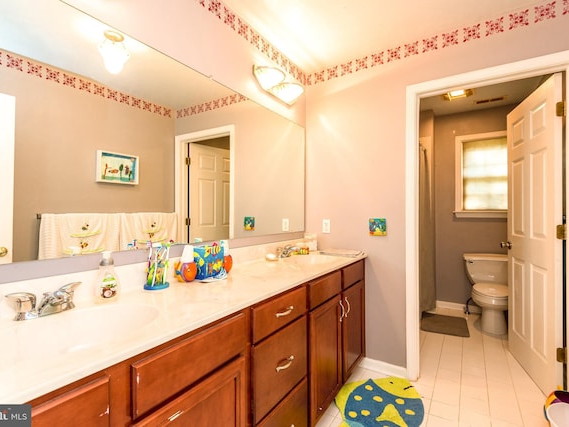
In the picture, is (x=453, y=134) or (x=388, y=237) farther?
(x=453, y=134)

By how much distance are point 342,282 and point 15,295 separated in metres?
1.53

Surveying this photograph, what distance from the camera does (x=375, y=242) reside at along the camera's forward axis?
7.04ft

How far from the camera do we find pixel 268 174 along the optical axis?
214cm

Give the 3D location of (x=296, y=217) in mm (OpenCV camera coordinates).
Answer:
(100, 34, 2356)

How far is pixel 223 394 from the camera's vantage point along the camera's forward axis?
915 millimetres

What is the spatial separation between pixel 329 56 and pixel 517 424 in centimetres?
265

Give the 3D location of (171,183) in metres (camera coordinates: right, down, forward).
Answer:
(-0.57, -0.15, 1.41)

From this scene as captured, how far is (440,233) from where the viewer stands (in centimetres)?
352

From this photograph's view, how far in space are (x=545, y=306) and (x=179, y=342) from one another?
2.24 meters

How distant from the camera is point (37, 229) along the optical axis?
971 millimetres

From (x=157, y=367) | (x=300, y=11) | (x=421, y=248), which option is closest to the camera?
(x=157, y=367)

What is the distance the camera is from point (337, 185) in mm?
2297

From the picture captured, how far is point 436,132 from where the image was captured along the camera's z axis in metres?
3.57

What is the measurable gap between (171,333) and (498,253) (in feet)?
12.1

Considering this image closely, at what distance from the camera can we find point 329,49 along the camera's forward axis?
2095 millimetres

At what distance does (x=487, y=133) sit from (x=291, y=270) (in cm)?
314

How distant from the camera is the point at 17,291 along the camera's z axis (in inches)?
35.3

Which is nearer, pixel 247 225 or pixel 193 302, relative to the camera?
pixel 193 302

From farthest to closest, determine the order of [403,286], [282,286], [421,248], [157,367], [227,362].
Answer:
[421,248], [403,286], [282,286], [227,362], [157,367]

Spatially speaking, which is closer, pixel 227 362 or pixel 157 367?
pixel 157 367

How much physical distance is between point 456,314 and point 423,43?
2.89m

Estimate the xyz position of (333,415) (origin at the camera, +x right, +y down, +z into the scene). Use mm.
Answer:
(286, 1179, 1637)
